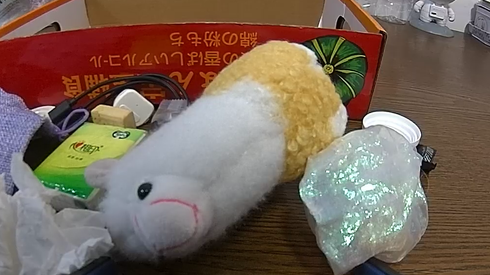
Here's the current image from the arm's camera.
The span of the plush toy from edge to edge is 44 mm.
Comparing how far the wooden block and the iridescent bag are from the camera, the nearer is the iridescent bag.
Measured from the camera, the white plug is 243 mm away.
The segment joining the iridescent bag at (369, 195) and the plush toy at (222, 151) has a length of 53 mm.
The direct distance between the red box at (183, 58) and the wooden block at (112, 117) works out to 63 mm.
